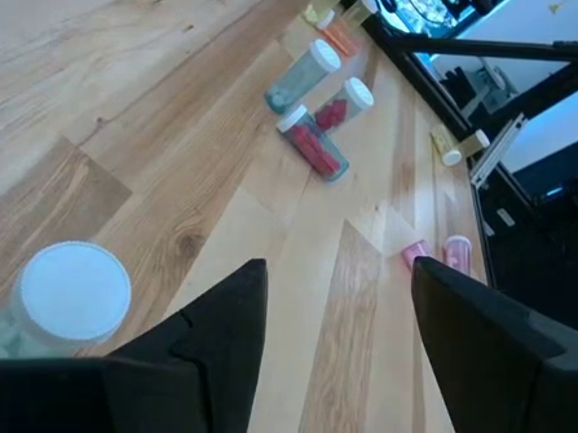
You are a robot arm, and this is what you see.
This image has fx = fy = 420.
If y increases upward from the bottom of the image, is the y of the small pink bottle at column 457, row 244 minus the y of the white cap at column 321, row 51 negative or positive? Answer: negative
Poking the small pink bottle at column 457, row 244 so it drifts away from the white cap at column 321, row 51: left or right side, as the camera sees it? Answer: left
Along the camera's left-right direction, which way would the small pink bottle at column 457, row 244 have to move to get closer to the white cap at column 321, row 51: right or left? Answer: left
